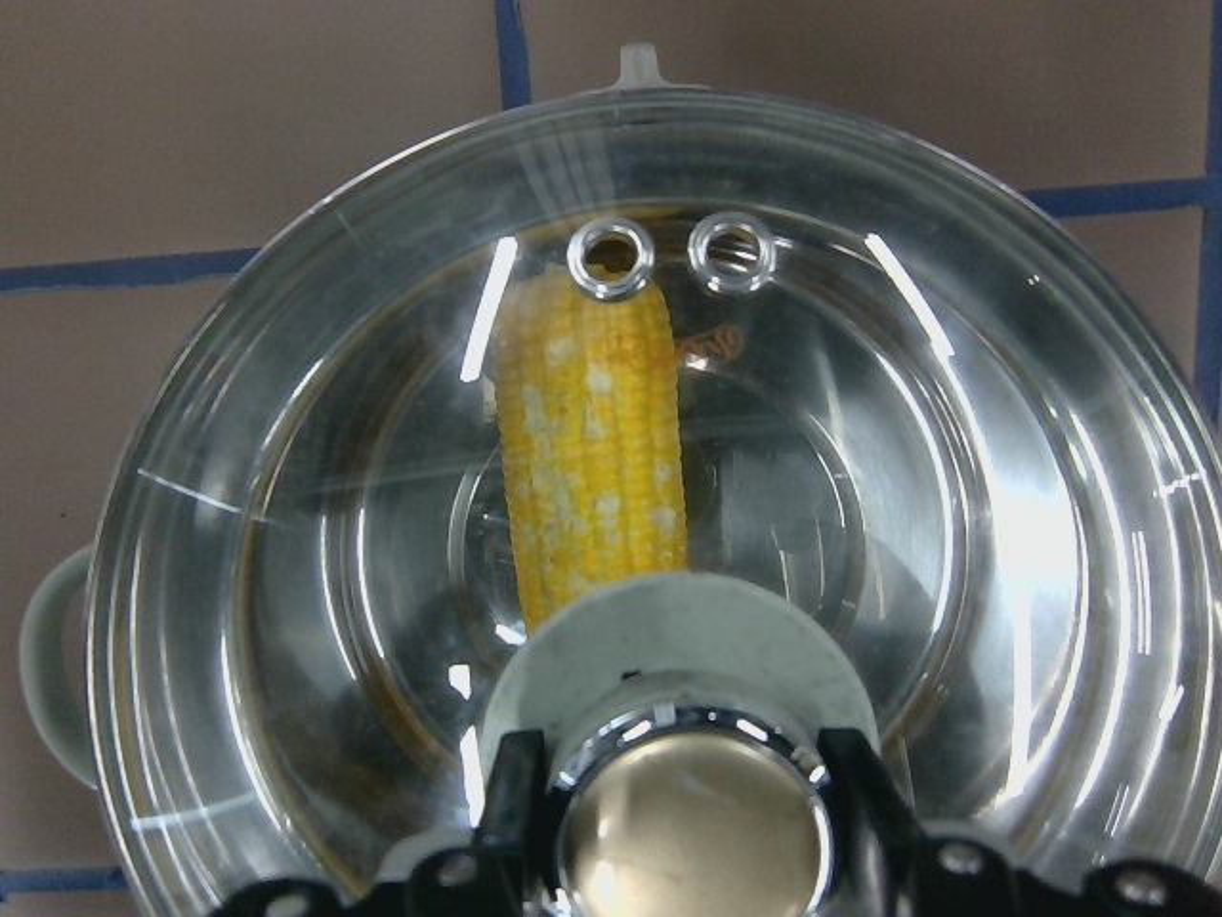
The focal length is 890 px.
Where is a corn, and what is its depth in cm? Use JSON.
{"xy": [587, 411], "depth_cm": 22.0}
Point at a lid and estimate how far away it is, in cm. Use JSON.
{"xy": [948, 449], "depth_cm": 24.9}
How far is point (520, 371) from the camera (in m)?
0.222
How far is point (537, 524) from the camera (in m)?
0.231
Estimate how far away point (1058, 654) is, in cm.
22.1
